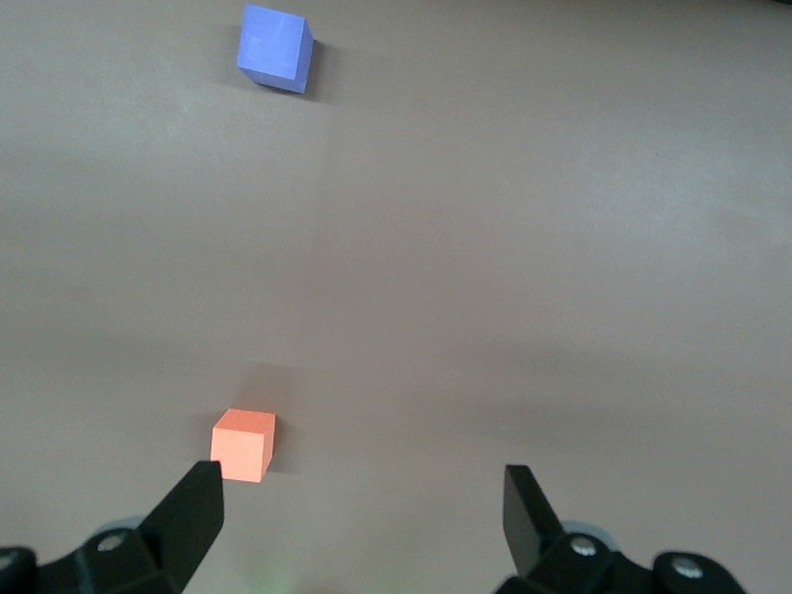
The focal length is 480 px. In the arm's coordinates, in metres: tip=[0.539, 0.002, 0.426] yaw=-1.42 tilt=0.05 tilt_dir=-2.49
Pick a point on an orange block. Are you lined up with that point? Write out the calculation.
Orange block: pixel (244, 446)
Where the gripper would land: (377, 290)
Error right in the picture ≈ -0.158 m
Error up in the picture ≈ -0.172 m
Picture right, in the arm's axes = (cos(yaw), sin(yaw)) = (cos(-1.42), sin(-1.42)) = (0.150, -0.989)
Picture up, in the arm's axes = (-sin(yaw), cos(yaw)) = (0.989, 0.150)
Move = error right × picture right + error up × picture up = -0.158 × (0.150, -0.989) + (-0.172) × (0.989, 0.150) = (-0.194, 0.130) m
Goal = tip + move = (0.539, 0.002) + (-0.194, 0.130) = (0.345, 0.132) m
Length of the move = √((-0.194)² + 0.130²) = 0.234 m
Lined up (within 0.02 m)? 0.234 ≥ 0.02, so no
